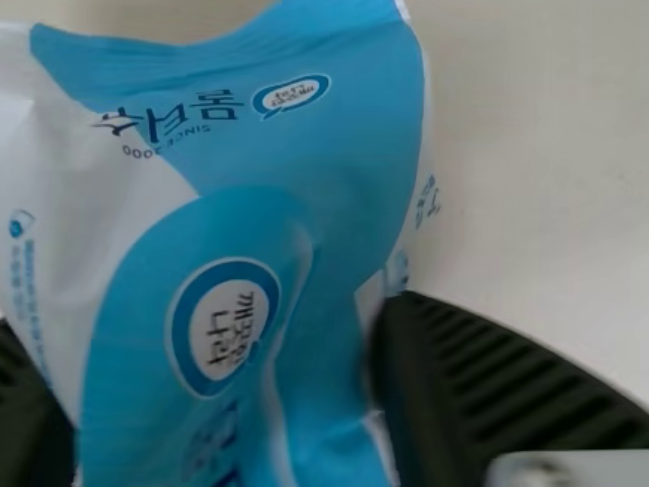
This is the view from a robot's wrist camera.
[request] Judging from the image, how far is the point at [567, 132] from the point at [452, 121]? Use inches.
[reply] 1.0 in
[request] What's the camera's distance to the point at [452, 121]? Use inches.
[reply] 5.3 in
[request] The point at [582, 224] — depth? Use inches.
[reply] 5.6 in
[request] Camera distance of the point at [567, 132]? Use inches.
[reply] 5.4 in
